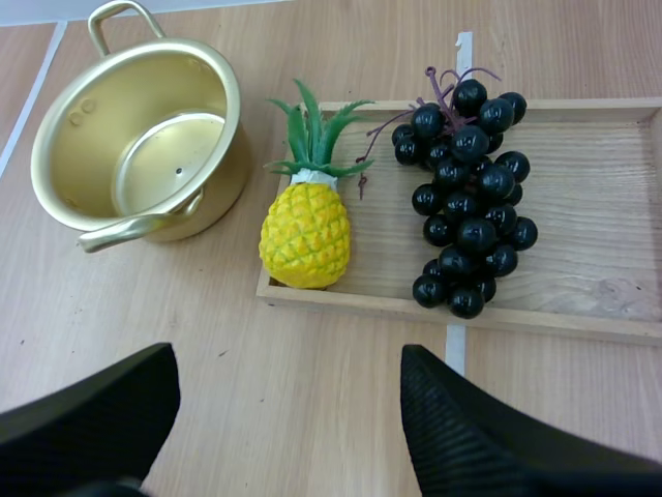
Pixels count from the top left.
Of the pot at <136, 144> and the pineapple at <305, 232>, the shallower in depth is the pineapple.
